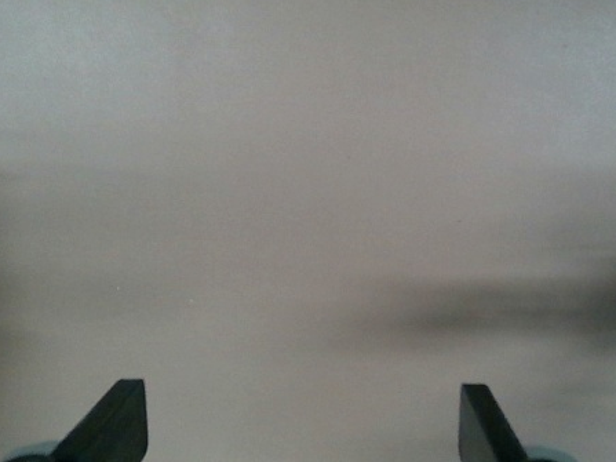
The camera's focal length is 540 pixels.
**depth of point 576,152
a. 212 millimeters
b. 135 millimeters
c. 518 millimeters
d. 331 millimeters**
c

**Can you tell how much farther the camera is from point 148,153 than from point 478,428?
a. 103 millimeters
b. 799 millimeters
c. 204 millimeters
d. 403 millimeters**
d

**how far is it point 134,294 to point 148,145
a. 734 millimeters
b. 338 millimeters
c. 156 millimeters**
c

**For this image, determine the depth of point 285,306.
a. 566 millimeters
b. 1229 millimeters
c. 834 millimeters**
a

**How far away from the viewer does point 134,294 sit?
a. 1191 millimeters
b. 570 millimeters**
b

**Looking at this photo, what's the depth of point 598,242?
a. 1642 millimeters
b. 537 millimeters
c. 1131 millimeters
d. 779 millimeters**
b

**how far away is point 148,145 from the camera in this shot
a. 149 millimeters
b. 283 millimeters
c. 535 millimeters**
c

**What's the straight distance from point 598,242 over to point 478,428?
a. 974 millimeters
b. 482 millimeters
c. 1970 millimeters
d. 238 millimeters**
b

